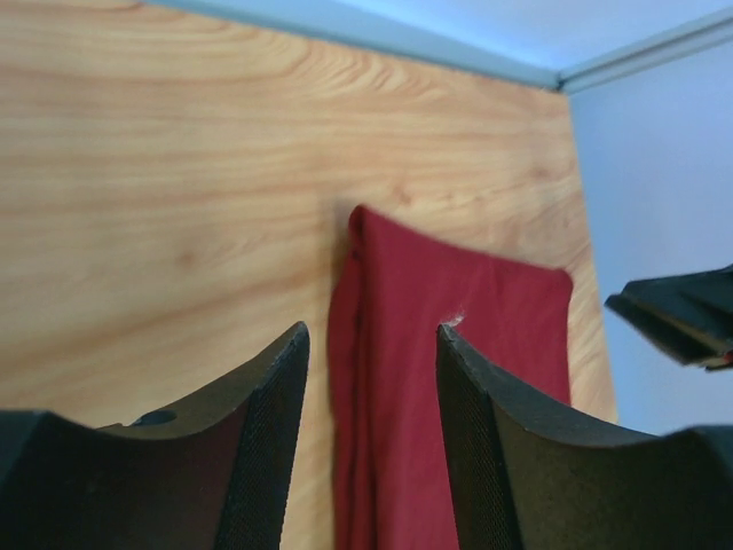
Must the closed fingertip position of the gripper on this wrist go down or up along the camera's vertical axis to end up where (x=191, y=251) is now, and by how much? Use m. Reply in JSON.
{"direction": "up", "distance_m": 0.031}

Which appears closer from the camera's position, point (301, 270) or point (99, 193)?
point (99, 193)

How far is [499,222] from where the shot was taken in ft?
1.252

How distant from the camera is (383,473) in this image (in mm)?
218

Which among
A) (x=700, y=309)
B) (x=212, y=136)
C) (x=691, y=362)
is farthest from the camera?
(x=691, y=362)

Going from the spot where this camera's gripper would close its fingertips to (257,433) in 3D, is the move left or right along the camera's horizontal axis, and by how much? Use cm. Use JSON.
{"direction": "left", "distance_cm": 2.1}

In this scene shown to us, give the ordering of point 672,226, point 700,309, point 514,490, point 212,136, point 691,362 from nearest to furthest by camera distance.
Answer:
point 514,490 < point 212,136 < point 700,309 < point 691,362 < point 672,226

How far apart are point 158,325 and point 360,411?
0.340 feet

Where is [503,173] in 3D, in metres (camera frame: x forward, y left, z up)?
(0.394, -0.114, 0.093)

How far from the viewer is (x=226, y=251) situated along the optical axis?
0.182 meters

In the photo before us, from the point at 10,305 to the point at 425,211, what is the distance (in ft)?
0.732

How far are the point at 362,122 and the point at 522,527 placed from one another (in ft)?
0.752

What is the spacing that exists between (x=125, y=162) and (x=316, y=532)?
176mm

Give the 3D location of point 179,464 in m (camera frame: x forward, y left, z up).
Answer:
(0.051, 0.023, -0.022)

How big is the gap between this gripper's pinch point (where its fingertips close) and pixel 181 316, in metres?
0.072

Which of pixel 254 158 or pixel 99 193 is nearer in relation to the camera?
pixel 99 193

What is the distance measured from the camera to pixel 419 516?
23.5 cm

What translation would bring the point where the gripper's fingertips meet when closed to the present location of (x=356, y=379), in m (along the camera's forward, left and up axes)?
(0.071, 0.007, -0.030)

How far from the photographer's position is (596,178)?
62.0 cm

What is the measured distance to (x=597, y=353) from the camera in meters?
0.573

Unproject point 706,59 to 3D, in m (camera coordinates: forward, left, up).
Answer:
(0.517, -0.388, 0.257)

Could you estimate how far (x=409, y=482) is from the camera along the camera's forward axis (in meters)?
0.231

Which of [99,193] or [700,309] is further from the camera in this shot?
[700,309]

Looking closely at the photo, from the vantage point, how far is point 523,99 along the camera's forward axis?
45.0 centimetres

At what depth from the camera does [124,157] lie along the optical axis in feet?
0.507

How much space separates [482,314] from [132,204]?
0.736ft
